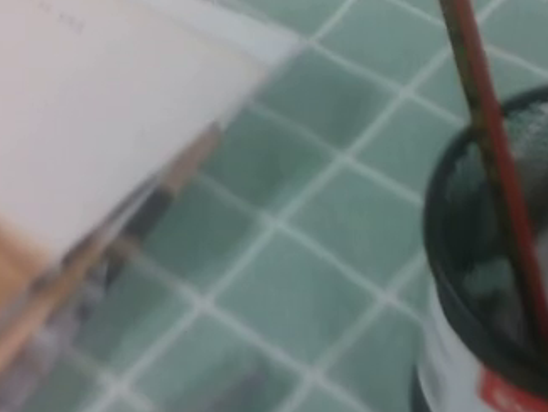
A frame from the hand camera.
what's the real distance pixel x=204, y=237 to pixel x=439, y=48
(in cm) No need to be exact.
13 cm
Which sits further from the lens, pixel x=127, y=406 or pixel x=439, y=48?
pixel x=439, y=48
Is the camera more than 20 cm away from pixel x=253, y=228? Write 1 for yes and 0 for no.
1
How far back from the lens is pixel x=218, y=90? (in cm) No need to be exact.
38 cm
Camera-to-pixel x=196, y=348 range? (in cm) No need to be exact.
33 cm
